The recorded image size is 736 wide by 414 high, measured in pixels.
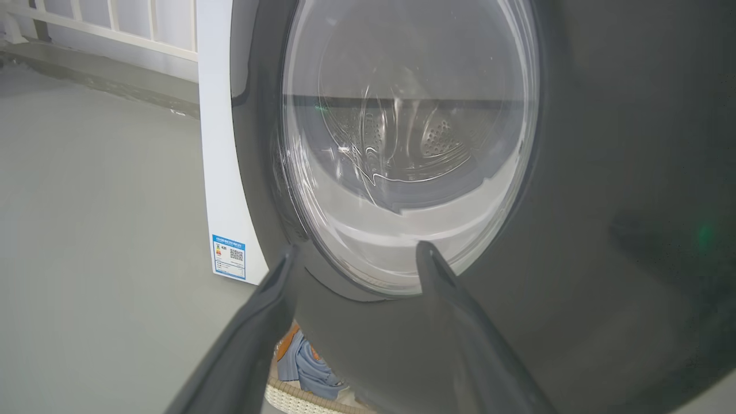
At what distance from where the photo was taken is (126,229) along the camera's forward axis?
642 mm

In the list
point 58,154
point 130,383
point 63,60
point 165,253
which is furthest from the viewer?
point 63,60

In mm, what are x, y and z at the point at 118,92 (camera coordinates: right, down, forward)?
(-979, -423, 1081)

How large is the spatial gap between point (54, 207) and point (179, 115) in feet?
2.034

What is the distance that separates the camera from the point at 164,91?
1114 millimetres

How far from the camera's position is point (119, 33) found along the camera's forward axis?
104.2cm

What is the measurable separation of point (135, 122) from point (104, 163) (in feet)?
0.955

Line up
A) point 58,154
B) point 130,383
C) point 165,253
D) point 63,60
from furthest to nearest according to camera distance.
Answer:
point 63,60
point 58,154
point 165,253
point 130,383

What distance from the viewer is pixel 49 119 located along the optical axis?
0.888 m

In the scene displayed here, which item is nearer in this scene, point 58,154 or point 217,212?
point 217,212

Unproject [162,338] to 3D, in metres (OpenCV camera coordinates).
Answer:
(-0.355, 0.242, 0.482)

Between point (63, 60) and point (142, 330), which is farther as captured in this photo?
point (63, 60)

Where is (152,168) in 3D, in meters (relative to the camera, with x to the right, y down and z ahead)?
(-0.647, -0.095, 0.845)

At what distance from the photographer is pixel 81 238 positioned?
1.930 feet

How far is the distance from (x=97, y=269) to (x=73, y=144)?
0.554m

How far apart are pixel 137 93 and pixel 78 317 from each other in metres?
0.974

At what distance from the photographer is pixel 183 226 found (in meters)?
0.696

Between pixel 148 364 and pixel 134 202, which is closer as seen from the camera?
pixel 148 364

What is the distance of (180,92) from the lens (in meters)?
1.137

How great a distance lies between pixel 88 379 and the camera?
0.402 metres

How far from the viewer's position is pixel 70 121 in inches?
35.80

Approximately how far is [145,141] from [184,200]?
1.179ft

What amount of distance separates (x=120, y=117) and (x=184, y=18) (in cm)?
43.5
